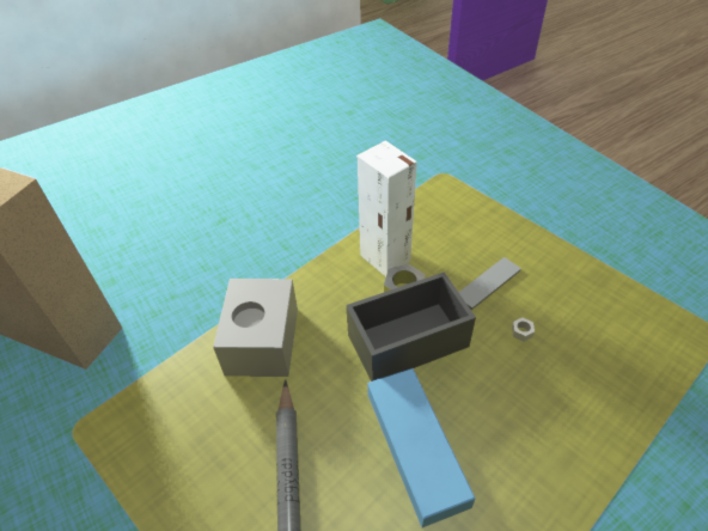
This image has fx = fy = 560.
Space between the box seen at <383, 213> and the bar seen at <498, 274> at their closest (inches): 2.2
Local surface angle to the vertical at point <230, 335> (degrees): 90
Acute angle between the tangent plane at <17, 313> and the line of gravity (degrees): 0
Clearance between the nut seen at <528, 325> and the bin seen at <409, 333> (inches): 1.5
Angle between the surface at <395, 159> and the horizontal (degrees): 0
